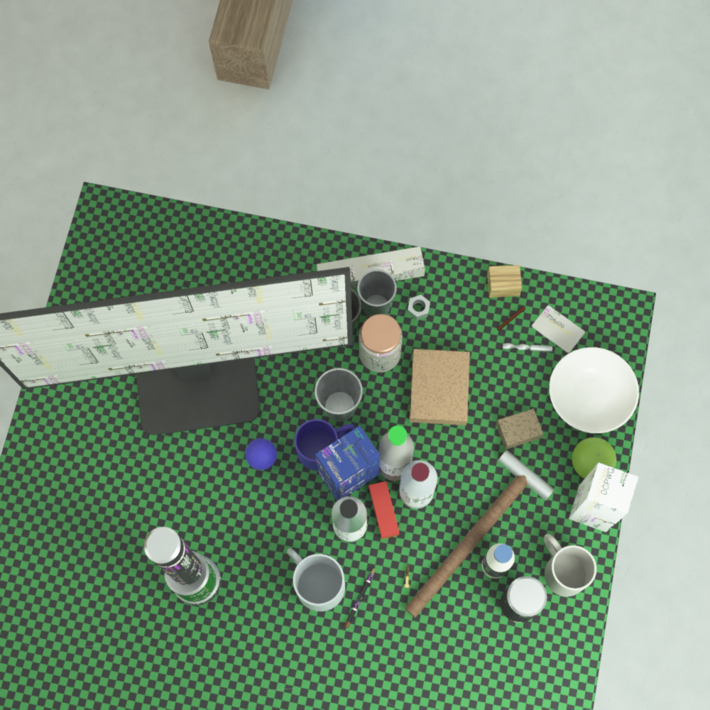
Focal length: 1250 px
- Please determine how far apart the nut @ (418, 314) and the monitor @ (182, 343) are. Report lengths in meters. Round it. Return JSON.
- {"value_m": 0.5}
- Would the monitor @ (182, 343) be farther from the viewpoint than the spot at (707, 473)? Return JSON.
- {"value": false}
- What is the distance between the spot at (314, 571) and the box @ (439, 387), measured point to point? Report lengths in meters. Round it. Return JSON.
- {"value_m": 0.4}
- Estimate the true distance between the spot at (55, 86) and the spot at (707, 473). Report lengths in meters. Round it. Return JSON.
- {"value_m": 2.0}
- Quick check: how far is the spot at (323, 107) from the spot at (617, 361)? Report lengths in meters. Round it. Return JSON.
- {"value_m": 1.4}
